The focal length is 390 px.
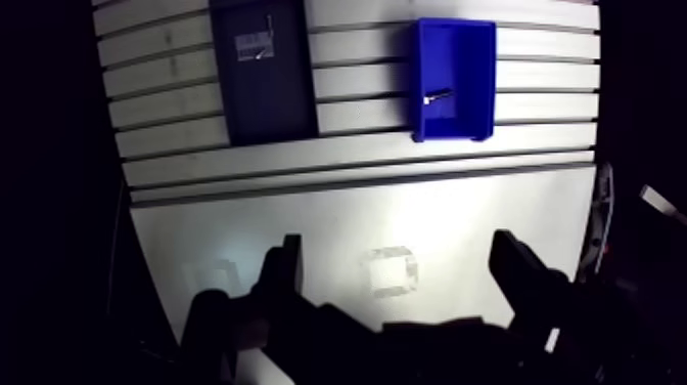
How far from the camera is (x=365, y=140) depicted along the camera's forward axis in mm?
562

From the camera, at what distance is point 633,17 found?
121.2 cm

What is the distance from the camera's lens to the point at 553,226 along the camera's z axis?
0.607m

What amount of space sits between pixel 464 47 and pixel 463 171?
189 millimetres

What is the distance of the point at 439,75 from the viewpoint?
52.2 centimetres

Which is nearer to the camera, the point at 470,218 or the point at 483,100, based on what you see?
the point at 483,100

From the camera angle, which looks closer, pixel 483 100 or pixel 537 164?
pixel 483 100

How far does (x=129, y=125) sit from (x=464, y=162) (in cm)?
52.6

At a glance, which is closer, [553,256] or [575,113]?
[575,113]

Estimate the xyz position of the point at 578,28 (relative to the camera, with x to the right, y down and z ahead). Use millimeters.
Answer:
(399, -269, 492)

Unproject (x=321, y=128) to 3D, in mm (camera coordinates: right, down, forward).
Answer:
(-10, -97, 555)

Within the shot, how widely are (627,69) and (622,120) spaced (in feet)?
0.793

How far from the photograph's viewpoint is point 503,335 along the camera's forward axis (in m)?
0.091

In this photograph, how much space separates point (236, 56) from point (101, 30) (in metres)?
0.229

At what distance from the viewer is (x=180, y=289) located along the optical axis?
64.3cm

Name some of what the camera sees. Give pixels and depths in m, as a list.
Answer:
- taped square [391,272]: 0.633 m
- small metal bolt [439,96]: 0.528 m
- dark tray [272,101]: 0.533 m
- blue bin [461,47]: 0.506 m
- white label [253,45]: 0.501 m
- smooth pale sheet [337,225]: 0.600 m

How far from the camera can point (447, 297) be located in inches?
25.82

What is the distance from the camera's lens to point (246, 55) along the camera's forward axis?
0.506 metres
